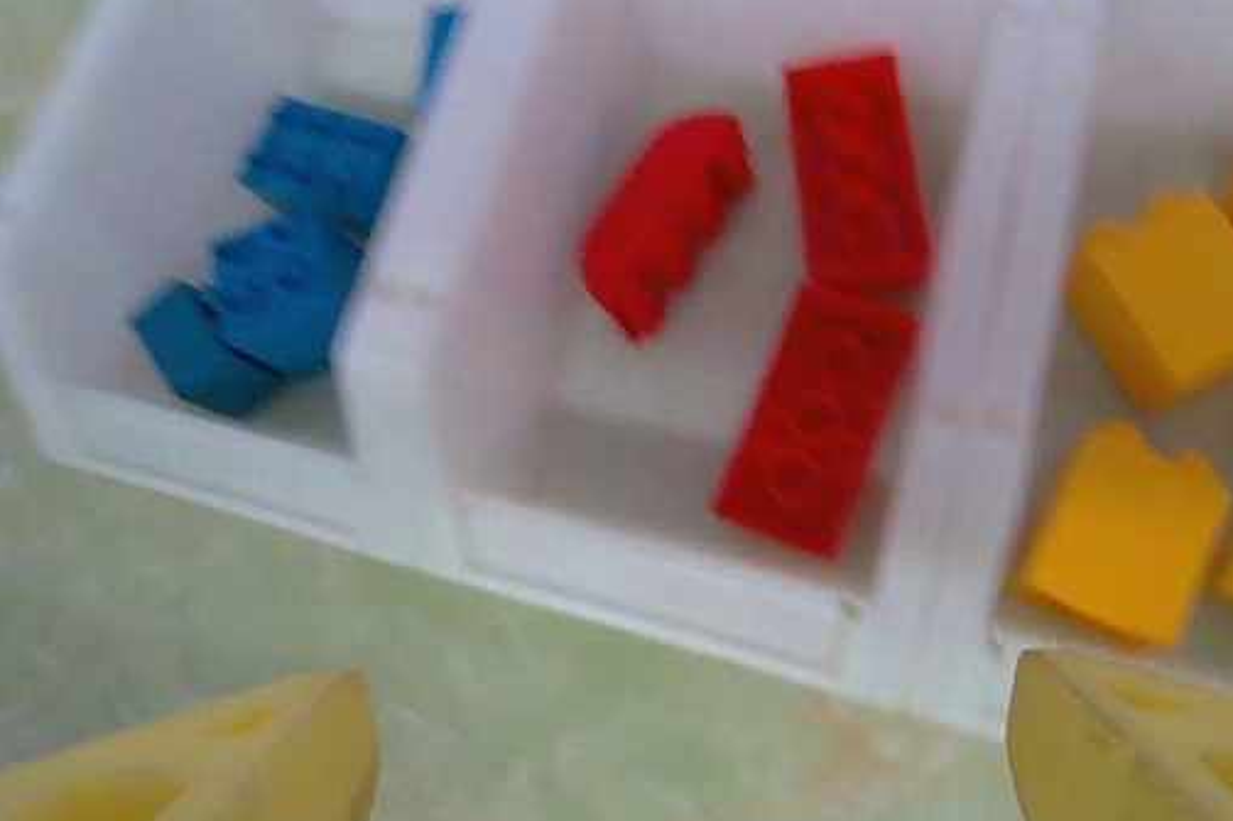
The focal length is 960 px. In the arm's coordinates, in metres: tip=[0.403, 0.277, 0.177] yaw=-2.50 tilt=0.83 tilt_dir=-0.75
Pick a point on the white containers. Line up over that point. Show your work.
White containers: pixel (430, 476)
Where the gripper would land: (815, 709)
Offset right in the picture ≈ -0.079 m
Offset up in the picture ≈ 0.051 m
Picture right, in the arm's axes = (cos(yaw), sin(yaw)) = (cos(-2.50), sin(-2.50)) = (-0.801, -0.598)
Picture up, in the arm's axes = (-sin(yaw), cos(yaw)) = (0.598, -0.801)
Move = offset right × picture right + offset up × picture up = -0.079 × (-0.801, -0.598) + 0.051 × (0.598, -0.801) = (0.094, 0.006) m
Target = tip + move = (0.403, 0.277) + (0.094, 0.006) = (0.497, 0.283) m
Length of the move = √(0.094² + 0.006²) = 0.094 m
Lined up to begin with (within 0.02 m)? 0.094 ≥ 0.02, so no
